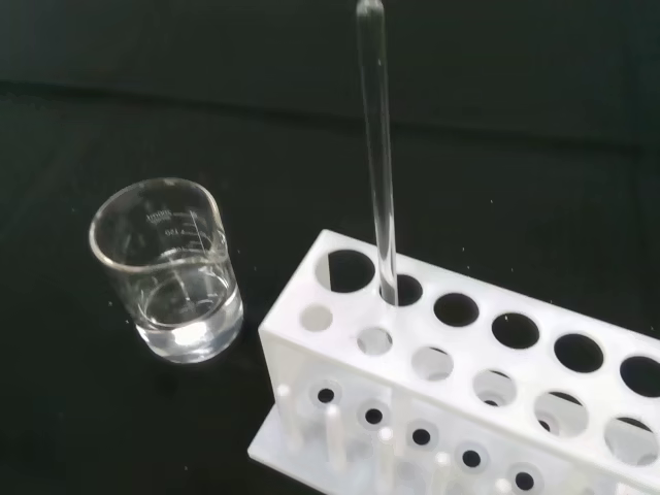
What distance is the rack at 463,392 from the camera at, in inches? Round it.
Around 11 inches
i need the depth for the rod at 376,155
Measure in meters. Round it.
Around 0.22 meters
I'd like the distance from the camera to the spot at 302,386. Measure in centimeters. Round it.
Around 37 centimeters
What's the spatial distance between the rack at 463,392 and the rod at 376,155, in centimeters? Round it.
Around 11 centimeters
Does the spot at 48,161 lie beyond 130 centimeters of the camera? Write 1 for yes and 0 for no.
0
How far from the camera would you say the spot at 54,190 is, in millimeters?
Around 495 millimeters
